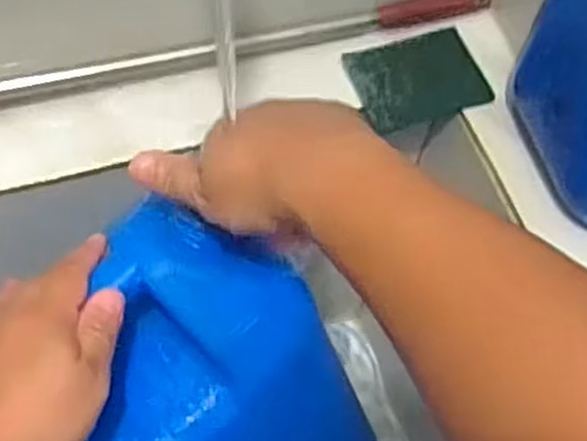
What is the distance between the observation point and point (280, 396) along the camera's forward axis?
50.0 cm

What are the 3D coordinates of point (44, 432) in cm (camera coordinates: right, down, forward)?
(-12.2, 10.4, 37.0)

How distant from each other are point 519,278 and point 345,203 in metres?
0.090

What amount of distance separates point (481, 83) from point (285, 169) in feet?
1.088

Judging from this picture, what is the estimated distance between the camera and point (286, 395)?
50.1cm

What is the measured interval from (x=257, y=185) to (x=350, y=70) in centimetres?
29.8

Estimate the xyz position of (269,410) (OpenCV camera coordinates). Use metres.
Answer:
(-0.015, 0.124, 0.503)

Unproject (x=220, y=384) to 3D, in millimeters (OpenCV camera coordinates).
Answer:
(-46, 103, 485)

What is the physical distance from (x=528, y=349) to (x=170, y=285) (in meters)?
0.237

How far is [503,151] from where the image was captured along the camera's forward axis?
2.120 feet

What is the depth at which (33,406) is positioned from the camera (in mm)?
373

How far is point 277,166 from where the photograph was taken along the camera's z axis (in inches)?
15.42

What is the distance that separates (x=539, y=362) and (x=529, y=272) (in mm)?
43

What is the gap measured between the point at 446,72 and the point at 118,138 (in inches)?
10.79

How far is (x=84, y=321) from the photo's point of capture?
43.4 centimetres

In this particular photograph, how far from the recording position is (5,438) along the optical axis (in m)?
0.356

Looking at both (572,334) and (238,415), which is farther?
(238,415)

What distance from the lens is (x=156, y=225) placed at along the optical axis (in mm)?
481

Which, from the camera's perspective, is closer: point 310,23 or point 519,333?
point 519,333

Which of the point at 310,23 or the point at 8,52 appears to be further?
the point at 310,23

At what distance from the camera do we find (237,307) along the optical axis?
0.473m

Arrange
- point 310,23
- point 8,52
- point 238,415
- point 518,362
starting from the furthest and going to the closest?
point 310,23 > point 8,52 > point 238,415 > point 518,362

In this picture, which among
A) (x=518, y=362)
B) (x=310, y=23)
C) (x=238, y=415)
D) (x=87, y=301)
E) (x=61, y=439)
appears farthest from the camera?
(x=310, y=23)
